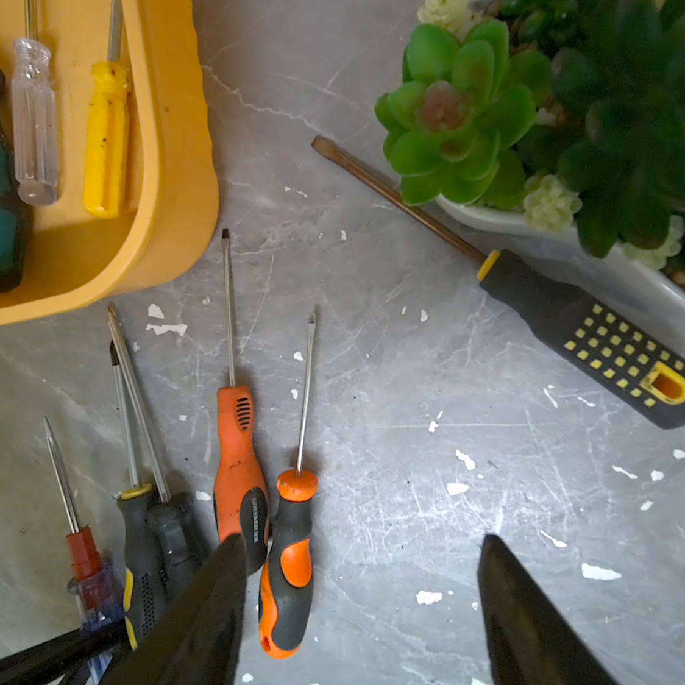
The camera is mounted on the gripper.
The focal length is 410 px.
Q1. In the gripper frame, how far must I translate up or down so I'm aligned with the yellow-handled screwdriver at (105, 161)? Round it.
A1. Up by 6 centimetres.

Q2. Hey, is the orange screwdriver at (239, 486) within 9 centimetres of your fingertips right now?
A2. Nope.

Q3. What depth does the camera see the yellow-handled screwdriver at (105, 161) at? Round it.
A3. 20 centimetres.

